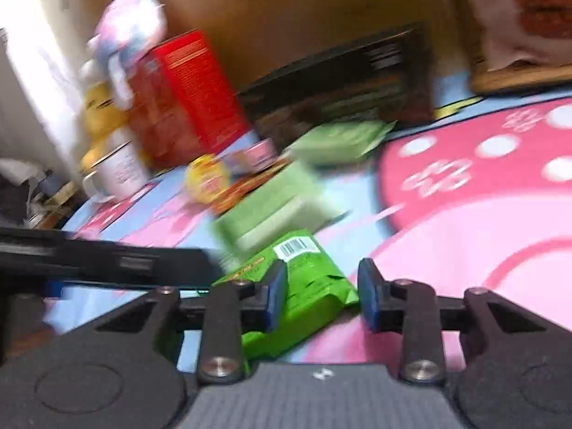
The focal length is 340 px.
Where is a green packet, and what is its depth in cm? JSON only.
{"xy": [333, 143], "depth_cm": 26.9}
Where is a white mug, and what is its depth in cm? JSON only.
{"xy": [120, 171], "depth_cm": 52.2}
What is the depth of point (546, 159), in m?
0.173
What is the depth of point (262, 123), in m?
0.352
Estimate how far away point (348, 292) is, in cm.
13.5
